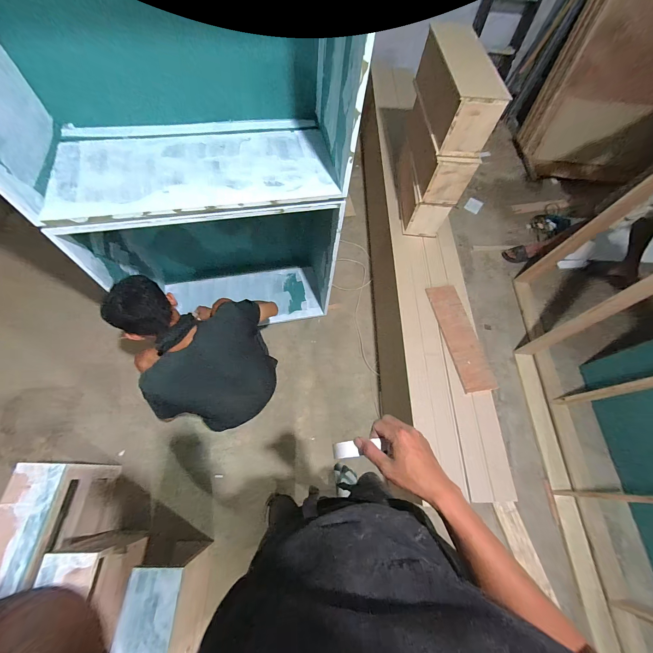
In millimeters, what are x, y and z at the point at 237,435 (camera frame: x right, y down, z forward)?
(-451, 555, 1457)

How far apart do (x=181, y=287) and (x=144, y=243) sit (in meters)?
0.34

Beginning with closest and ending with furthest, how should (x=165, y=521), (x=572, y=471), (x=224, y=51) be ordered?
(x=224, y=51)
(x=165, y=521)
(x=572, y=471)

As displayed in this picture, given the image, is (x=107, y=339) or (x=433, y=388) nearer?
(x=433, y=388)

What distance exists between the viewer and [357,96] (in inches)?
27.52

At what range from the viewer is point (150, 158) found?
0.96 m

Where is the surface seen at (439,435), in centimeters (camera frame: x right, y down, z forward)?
(42.9, 41.2, 108.7)

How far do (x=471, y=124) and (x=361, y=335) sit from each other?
1123 mm

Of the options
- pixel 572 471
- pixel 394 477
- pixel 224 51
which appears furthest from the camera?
pixel 572 471

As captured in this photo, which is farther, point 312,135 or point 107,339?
point 107,339

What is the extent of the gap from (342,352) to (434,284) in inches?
24.97

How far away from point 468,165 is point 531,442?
1427 millimetres

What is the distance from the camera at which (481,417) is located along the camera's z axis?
112.2cm

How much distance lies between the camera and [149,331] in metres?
1.00

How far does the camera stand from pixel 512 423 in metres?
1.57

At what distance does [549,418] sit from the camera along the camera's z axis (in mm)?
1611

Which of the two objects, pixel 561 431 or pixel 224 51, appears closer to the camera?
pixel 224 51

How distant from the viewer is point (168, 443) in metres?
1.44

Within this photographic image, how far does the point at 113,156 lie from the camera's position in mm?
943

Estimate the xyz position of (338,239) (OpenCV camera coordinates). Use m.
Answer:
(0.047, -0.352, 1.155)

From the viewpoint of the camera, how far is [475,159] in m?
1.19

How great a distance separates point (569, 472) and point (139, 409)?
7.361ft

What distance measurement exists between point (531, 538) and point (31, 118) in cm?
245.8
